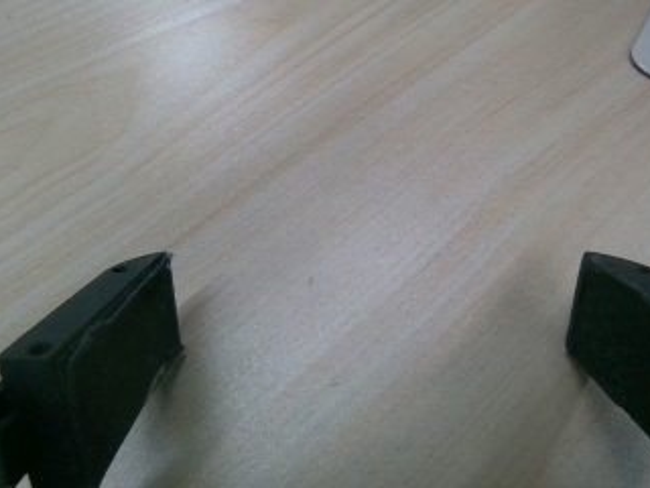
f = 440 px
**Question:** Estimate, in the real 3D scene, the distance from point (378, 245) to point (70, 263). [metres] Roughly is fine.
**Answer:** 0.08 metres

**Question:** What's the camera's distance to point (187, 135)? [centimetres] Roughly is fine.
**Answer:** 13 centimetres

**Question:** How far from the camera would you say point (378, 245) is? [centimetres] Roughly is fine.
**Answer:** 11 centimetres

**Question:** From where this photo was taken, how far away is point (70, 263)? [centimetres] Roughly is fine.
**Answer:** 11 centimetres

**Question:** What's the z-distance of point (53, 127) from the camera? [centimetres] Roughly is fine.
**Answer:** 13 centimetres

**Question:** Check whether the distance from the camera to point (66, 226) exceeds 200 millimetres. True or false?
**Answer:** false

